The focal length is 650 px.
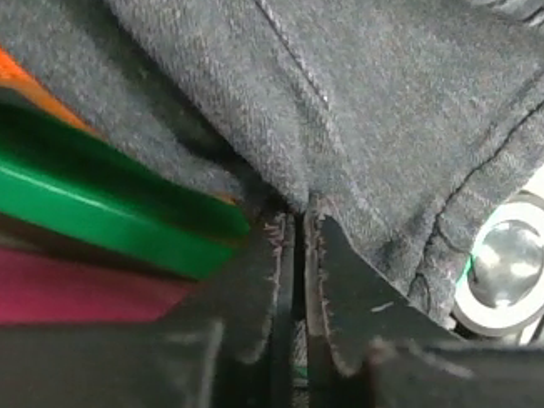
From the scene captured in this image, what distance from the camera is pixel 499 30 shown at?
5.62 inches

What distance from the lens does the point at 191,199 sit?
18.0cm

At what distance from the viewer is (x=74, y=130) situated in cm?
17.2

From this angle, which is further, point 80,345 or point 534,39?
point 534,39

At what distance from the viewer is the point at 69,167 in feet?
0.514

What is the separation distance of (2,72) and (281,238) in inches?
2.60

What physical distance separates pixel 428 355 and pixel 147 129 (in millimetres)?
103

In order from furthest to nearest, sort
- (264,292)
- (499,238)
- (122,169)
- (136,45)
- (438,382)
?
(499,238)
(122,169)
(136,45)
(264,292)
(438,382)

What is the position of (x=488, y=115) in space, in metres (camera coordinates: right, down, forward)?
(0.052, -0.021, 0.154)

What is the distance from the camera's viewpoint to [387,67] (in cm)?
14.1

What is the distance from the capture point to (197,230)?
0.169 m

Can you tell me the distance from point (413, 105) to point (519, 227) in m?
0.107

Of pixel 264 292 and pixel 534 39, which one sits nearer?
pixel 264 292

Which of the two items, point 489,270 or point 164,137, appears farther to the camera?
point 489,270

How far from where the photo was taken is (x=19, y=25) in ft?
0.362

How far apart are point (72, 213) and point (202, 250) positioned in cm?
3.4

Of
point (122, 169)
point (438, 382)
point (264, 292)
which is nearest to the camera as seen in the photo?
point (438, 382)

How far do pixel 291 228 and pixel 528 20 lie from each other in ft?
0.227

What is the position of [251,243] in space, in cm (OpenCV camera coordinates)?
(-0.4, 0.7, 11.4)

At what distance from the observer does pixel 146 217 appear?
15.9 cm

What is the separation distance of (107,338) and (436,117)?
0.416ft

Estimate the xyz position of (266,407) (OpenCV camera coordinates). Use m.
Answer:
(0.000, 0.015, 0.051)

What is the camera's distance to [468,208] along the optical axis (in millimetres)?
161
